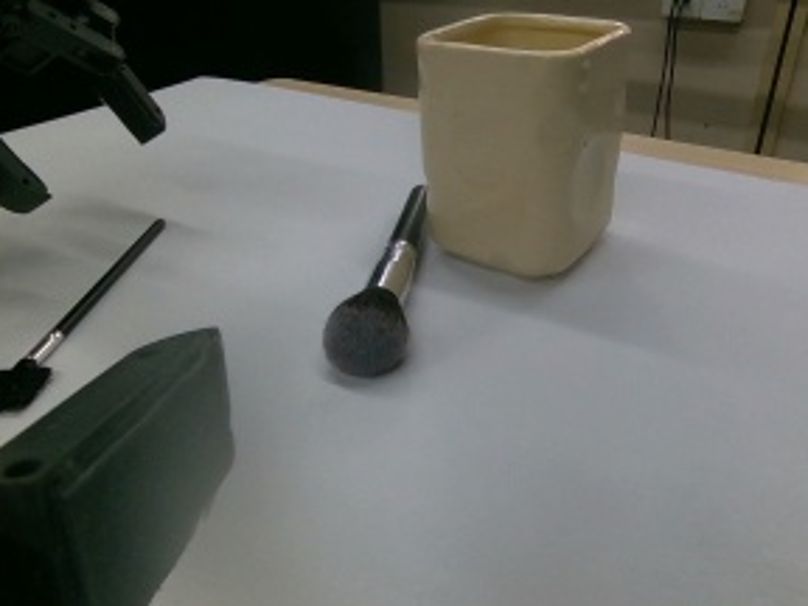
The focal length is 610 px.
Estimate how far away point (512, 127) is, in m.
0.259
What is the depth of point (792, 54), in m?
1.294
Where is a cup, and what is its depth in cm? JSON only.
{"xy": [520, 141], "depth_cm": 26.0}
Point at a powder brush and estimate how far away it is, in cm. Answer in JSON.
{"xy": [380, 301], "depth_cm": 24.8}
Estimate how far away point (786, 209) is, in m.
0.365
